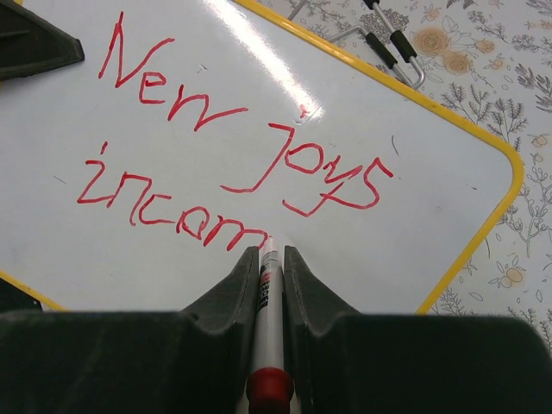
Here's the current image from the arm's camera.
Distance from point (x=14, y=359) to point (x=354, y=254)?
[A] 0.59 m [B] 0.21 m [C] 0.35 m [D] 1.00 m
[B]
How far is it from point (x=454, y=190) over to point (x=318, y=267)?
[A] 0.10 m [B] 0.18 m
[A]
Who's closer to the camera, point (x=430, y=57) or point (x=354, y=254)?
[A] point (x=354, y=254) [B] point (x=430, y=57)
[A]
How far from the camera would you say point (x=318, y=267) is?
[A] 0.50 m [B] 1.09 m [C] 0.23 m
[C]
